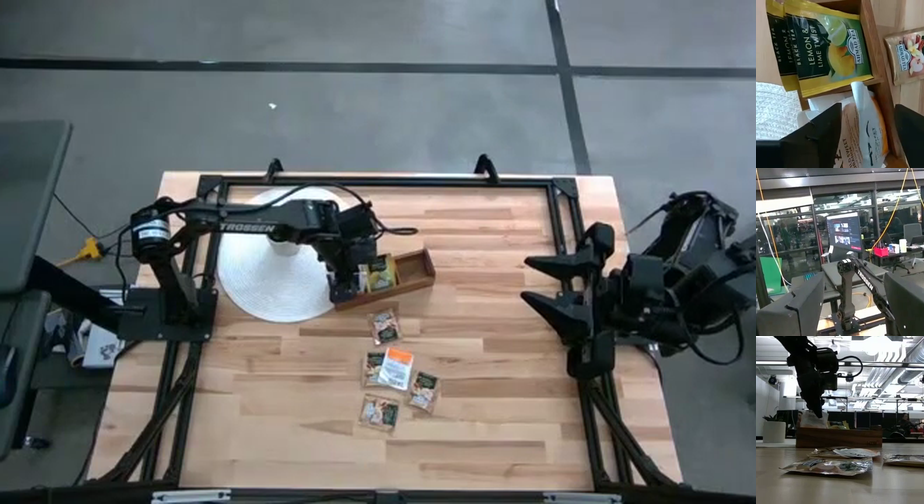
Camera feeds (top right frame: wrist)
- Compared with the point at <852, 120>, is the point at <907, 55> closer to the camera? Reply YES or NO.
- NO
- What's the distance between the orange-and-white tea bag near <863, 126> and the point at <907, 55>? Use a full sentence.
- The actual distance between the orange-and-white tea bag near <863, 126> and the point at <907, 55> is close to 4.6 inches.
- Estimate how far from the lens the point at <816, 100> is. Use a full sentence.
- Relative to the camera, the point at <816, 100> sits at a depth of 4.6 inches.
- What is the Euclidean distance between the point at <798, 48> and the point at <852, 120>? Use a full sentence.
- The point at <798, 48> and the point at <852, 120> are 2.5 inches apart.
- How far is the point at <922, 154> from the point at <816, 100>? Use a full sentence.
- Between the point at <922, 154> and the point at <816, 100>, the distance is 3.1 inches.
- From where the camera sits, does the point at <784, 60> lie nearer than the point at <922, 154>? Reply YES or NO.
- NO
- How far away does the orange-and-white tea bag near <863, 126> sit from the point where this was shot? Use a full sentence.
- The orange-and-white tea bag near <863, 126> has a depth from the camera of 4.4 inches.
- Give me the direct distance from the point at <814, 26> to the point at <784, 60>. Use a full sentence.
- The 3D distance between the point at <814, 26> and the point at <784, 60> comes to 1.3 inches.
